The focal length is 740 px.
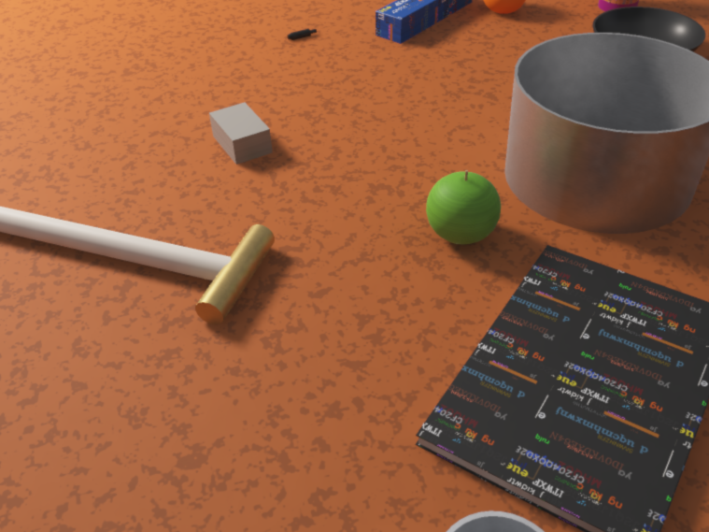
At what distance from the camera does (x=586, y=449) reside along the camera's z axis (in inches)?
20.69

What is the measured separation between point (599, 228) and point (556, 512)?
0.314 meters

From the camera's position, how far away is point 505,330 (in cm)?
61.2

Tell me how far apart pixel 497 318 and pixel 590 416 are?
11.5 centimetres

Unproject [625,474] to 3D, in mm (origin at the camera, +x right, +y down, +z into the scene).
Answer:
(187, 143, 510)

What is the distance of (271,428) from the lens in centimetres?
56.1

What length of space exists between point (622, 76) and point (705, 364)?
0.366 m

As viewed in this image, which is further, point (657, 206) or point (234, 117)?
point (234, 117)

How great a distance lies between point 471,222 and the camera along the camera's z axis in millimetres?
672

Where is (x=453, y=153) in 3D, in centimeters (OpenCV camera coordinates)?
(11.1, -12.6, 83.0)

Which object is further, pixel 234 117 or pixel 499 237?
pixel 234 117

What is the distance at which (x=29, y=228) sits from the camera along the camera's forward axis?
718 mm

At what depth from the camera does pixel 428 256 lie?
2.303 feet

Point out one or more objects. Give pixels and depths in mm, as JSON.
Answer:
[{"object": "pot", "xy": [607, 161], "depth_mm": 666}, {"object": "block", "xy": [241, 133], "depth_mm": 816}, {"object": "hammer", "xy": [145, 252], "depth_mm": 684}, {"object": "box", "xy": [420, 10], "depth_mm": 1040}]

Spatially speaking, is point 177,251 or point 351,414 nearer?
point 351,414

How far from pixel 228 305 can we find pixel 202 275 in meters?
0.053

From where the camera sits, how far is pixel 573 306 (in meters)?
0.631

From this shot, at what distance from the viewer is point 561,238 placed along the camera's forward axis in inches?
28.19
